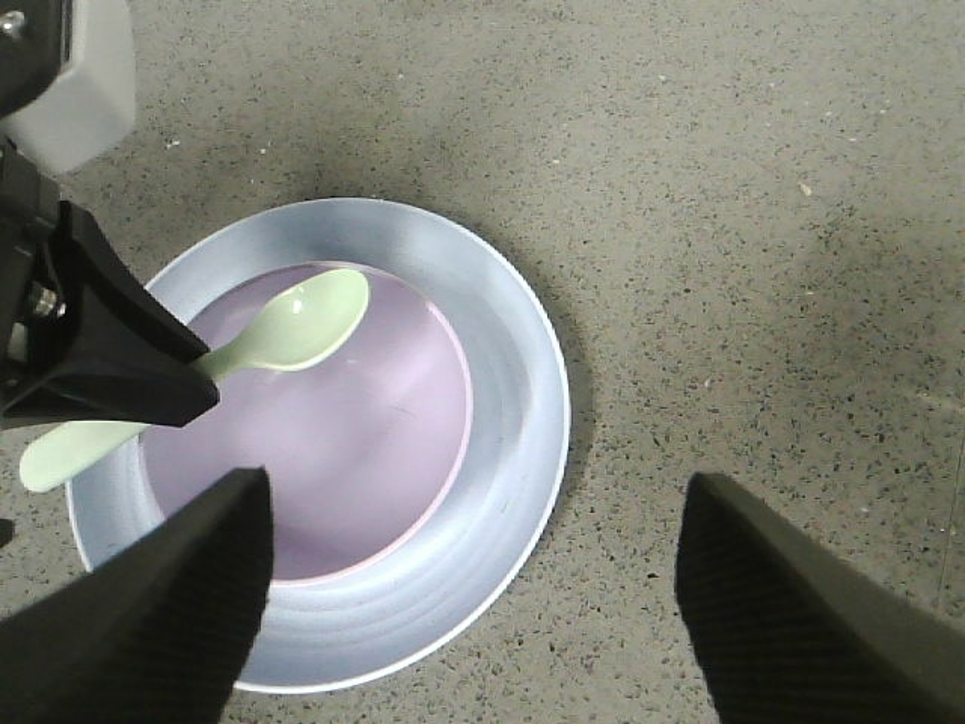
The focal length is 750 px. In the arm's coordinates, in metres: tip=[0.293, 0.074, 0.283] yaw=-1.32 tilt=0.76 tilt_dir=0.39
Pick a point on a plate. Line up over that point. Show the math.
Plate: pixel (347, 629)
Where the gripper would land: (534, 589)
Offset right in the picture ≈ -0.076 m
Offset up in the picture ≈ -0.018 m
Picture right, in the arm's axes = (cos(yaw), sin(yaw)) = (cos(-1.32), sin(-1.32)) = (0.248, -0.969)
Picture up, in the arm's axes = (-sin(yaw), cos(yaw)) = (0.969, 0.248)
Move = offset right · picture right + offset up · picture up = -0.076 · (0.248, -0.969) + (-0.018) · (0.969, 0.248) = (-0.036, 0.069) m
New position = tip + move = (0.293, 0.074) + (-0.036, 0.069) = (0.257, 0.143) m
Length of the move = √((-0.036)² + 0.069²) = 0.078 m
Lined up to begin with (within 0.02 m)? 0.078 ≥ 0.02, so no
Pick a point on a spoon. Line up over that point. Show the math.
Spoon: pixel (309, 320)
Where the gripper would land: (534, 589)
Offset right in the picture ≈ -0.080 m
Offset up in the picture ≈ 0.091 m
Picture right, in the arm's axes = (cos(yaw), sin(yaw)) = (cos(-1.32), sin(-1.32)) = (0.248, -0.969)
Picture up, in the arm's axes = (-sin(yaw), cos(yaw)) = (0.969, 0.248)
Move = offset right · picture right + offset up · picture up = -0.080 · (0.248, -0.969) + 0.091 · (0.969, 0.248) = (0.068, 0.100) m
New position = tip + move = (0.293, 0.074) + (0.068, 0.100) = (0.361, 0.174) m
Length of the move = √(0.068² + 0.100²) = 0.121 m
Lined up to begin with (within 0.02 m)? 0.121 ≥ 0.02, so no
